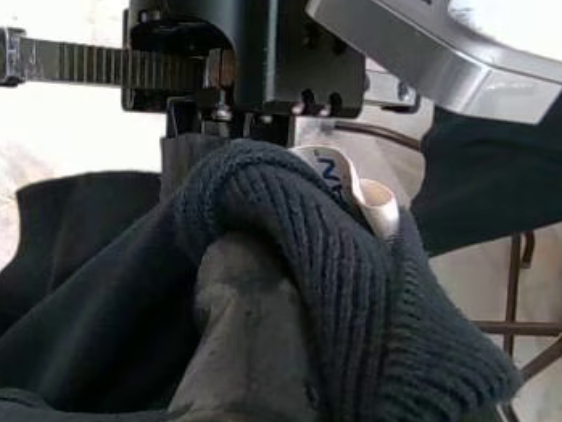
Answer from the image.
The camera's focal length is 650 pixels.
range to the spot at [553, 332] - 36.8 in
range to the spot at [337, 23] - 5.3 in
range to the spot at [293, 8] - 5.9 in
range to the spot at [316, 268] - 2.7 in
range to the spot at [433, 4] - 4.5 in
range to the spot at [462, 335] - 2.6 in
